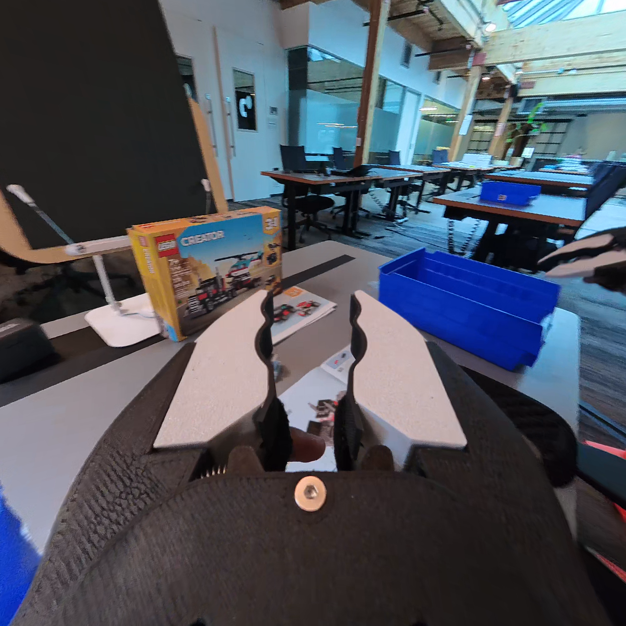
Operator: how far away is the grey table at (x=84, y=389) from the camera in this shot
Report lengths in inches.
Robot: 14.4 in
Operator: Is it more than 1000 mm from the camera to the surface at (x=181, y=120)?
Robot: No
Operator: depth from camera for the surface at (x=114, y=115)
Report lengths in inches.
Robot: 15.4 in
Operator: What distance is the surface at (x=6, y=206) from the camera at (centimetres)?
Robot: 32.8 cm
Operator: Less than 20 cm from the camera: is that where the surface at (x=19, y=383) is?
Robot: No
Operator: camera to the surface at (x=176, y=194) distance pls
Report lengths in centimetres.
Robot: 47.0 cm
